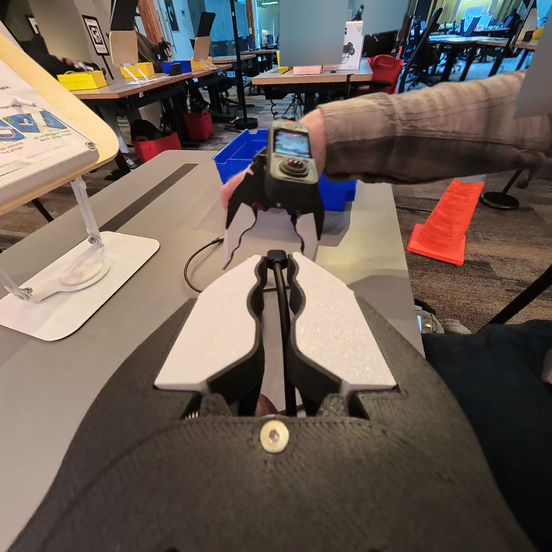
farther from camera (the orange cone at pixel (442, 227) vs the white stand at pixel (80, 268)) ... the orange cone
the spot at pixel (104, 33) distance to camera ... 488.5 cm
viewer distance to the spot at pixel (259, 245) ... 43.3 cm
measured distance the spot at pixel (31, 146) to the white stand at pixel (80, 268) ... 18.6 cm
the spot at pixel (31, 146) depth ... 29.0 cm
the spot at pixel (47, 342) depth ... 31.3 cm
the orange cone at pixel (442, 227) ↔ the spot at pixel (323, 449) distance ... 158.9 cm
